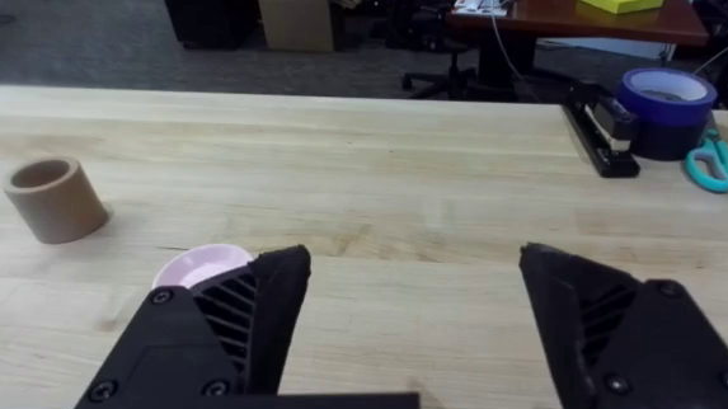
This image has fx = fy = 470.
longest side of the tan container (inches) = 3.2
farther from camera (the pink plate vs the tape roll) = tape roll
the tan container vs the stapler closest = tan container
